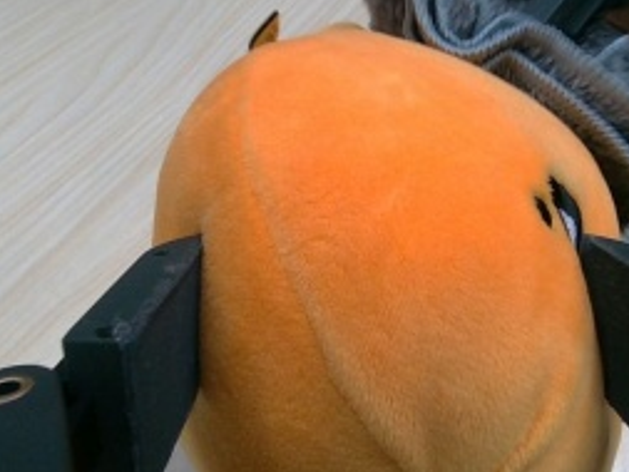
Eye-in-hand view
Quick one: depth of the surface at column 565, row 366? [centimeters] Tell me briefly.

7.6 cm from the camera.

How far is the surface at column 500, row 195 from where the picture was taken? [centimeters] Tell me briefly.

7.9 cm, roughly.

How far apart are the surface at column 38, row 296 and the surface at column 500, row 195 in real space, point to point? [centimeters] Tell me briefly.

Estimated: 18.2 cm.

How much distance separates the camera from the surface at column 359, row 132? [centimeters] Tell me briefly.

Maybe 8.2 cm.

